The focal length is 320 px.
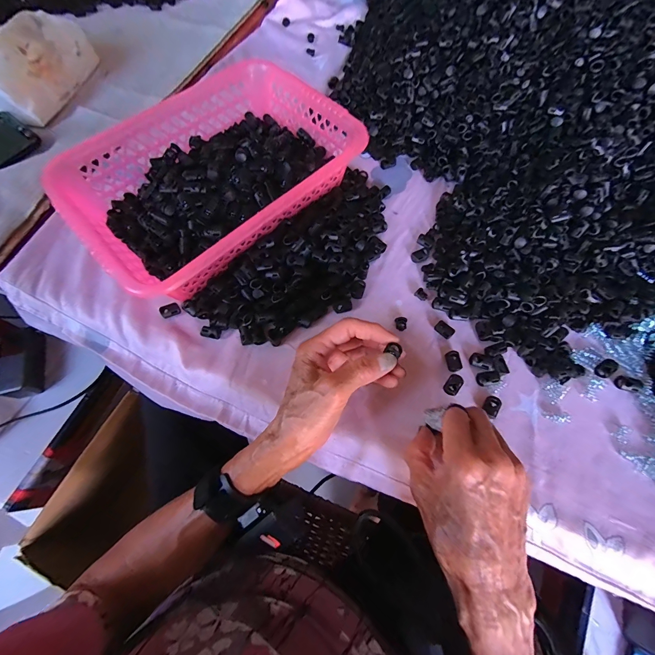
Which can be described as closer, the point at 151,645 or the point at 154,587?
the point at 151,645

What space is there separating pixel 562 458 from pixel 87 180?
1.880ft

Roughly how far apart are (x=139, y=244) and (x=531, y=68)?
521 mm

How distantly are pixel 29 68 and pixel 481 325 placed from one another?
0.66m

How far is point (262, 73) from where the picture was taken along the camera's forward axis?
40.8cm

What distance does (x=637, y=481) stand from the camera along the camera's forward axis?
28.7 centimetres

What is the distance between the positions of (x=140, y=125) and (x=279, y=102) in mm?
174

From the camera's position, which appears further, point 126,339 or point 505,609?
point 126,339

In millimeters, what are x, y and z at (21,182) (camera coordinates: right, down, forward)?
(-365, -174, 385)

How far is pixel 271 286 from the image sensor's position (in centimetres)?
34.5

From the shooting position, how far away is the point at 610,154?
1.242 ft

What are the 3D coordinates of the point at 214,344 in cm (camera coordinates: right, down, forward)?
(-12.2, 1.8, 34.8)

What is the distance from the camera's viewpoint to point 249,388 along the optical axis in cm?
31.5

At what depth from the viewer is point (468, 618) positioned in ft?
0.68

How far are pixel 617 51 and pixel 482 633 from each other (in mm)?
592

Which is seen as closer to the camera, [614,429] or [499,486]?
[499,486]

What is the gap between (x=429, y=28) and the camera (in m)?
0.45

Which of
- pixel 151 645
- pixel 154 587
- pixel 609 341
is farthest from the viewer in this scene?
pixel 609 341

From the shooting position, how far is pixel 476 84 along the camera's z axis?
0.42m

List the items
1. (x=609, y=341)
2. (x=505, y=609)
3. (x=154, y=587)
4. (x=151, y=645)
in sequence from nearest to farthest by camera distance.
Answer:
(x=505, y=609)
(x=151, y=645)
(x=154, y=587)
(x=609, y=341)

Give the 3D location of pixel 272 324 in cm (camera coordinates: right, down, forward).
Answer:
(-5.8, -0.3, 33.7)

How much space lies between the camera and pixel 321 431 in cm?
25.9

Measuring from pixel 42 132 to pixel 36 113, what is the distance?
0.03 meters
